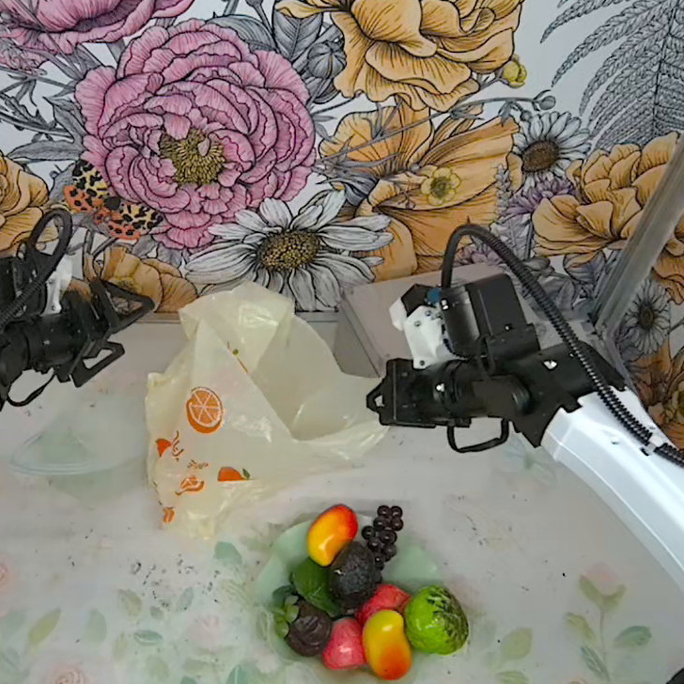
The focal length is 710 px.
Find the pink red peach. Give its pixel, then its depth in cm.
(344, 649), 81.4 cm
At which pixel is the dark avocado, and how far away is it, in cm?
(357, 570), 83.0 cm
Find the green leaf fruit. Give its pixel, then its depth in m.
(312, 581), 0.864 m
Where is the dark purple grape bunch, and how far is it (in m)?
(380, 536), 0.905 m
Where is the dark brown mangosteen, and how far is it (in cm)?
(309, 632), 80.8 cm
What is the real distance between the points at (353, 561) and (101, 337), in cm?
38.9
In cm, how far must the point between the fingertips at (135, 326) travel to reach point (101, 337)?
10.1
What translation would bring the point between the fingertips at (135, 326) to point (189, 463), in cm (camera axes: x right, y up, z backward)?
6.5, -17.0, -1.5
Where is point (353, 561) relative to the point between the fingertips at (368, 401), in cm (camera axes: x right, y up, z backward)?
-1.4, -18.7, -1.7
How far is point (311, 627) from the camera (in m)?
0.81
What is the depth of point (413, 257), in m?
1.20
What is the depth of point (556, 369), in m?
0.56
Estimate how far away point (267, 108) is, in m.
1.00
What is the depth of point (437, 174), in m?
1.08
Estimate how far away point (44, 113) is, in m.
1.00
